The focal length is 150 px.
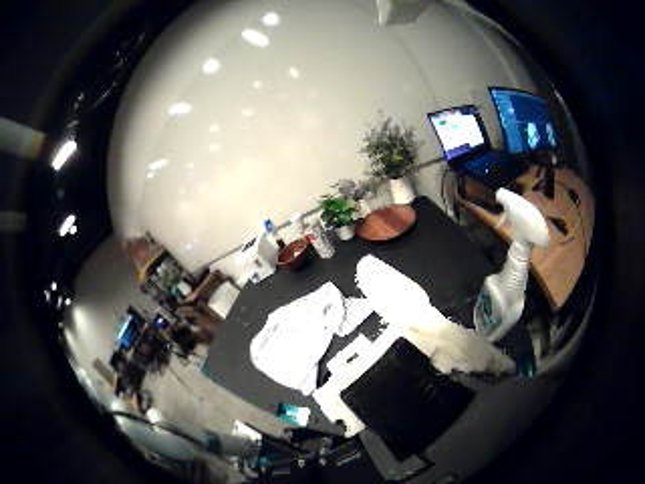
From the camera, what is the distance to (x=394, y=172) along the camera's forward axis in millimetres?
605

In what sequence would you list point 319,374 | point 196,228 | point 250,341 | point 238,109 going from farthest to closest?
point 196,228 → point 238,109 → point 250,341 → point 319,374

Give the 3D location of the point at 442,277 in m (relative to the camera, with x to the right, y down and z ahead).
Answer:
(0.334, 0.103, 0.345)

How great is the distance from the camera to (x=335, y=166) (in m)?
0.763

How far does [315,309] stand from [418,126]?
91.6cm

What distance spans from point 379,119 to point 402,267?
0.679 m

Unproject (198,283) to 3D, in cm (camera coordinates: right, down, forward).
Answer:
(-128.5, 45.4, 129.6)

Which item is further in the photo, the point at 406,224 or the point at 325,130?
the point at 325,130

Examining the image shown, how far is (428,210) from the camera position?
0.601 m

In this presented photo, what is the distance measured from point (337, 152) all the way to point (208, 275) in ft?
5.539

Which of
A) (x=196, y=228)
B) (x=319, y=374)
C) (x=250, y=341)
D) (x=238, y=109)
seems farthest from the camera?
(x=196, y=228)

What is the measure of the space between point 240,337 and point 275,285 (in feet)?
0.978

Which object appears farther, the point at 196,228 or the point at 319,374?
the point at 196,228

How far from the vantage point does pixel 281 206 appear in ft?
3.121

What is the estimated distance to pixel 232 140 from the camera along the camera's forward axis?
2.428ft

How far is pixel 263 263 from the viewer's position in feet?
2.595

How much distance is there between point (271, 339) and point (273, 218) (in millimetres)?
759

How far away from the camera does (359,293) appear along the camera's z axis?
45.8 cm

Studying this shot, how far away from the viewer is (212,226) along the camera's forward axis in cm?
114.0

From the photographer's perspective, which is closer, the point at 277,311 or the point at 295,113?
the point at 277,311

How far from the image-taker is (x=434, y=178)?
0.685 meters

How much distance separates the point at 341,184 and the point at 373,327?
64.9cm

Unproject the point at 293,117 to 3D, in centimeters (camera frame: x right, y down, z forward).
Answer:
(-14.3, -62.5, 64.4)
